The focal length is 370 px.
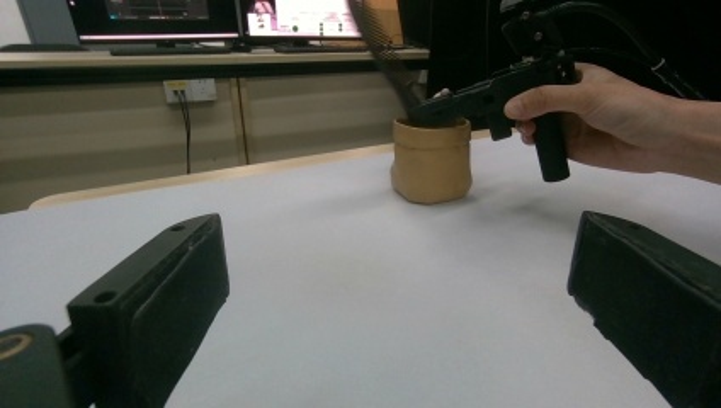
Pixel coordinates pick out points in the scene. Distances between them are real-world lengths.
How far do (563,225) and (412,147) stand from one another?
0.157m

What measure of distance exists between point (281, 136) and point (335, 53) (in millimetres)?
408

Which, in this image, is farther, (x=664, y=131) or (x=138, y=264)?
(x=664, y=131)

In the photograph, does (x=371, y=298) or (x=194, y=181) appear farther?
(x=194, y=181)

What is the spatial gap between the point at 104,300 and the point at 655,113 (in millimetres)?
335

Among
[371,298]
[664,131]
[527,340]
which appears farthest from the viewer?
[664,131]

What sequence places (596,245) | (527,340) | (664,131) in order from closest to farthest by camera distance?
1. (596,245)
2. (527,340)
3. (664,131)

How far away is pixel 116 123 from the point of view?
1.265 metres

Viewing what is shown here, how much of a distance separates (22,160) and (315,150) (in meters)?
1.017

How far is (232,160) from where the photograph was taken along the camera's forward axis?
1.511 meters

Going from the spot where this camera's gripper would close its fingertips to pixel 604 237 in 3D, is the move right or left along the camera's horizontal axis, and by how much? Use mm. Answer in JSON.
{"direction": "right", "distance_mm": 47}

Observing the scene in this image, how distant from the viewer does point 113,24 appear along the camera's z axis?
56.80 inches

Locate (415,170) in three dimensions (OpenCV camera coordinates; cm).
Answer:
(5.4, -3.3, 36.3)

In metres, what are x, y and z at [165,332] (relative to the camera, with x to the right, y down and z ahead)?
(-0.035, 0.023, 0.065)

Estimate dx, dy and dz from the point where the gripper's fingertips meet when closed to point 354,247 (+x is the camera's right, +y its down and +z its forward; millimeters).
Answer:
(-15, 27, 186)

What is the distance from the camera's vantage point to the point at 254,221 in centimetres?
33.7

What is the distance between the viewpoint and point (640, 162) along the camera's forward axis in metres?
0.295

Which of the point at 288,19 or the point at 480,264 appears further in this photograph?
the point at 288,19

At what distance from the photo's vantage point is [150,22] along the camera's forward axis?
4.896ft

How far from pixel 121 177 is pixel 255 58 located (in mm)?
659

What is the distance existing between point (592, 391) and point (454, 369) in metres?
0.067

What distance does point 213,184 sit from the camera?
0.414 meters

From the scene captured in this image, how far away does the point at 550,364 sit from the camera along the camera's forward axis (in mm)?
196

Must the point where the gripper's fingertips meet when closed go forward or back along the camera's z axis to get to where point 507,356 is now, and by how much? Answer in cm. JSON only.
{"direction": "forward", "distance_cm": 8.7}

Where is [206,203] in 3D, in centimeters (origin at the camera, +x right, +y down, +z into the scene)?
(-15.5, -0.1, 37.0)

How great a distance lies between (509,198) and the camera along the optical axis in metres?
0.391

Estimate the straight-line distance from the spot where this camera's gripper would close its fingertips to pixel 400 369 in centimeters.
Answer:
11.2
